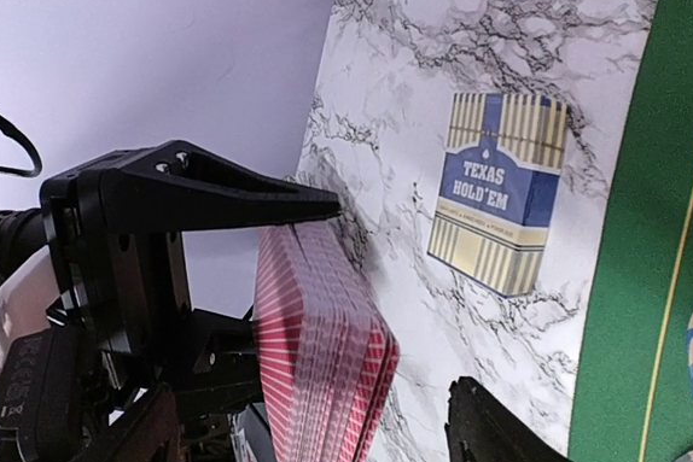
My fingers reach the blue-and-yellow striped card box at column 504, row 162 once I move 9 centimeters right, 3 centimeters up and 10 centimeters forward.
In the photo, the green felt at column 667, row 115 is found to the right of the gripper.
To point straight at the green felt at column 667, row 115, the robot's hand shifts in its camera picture up.
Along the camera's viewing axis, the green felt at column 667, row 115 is 11 centimeters out.
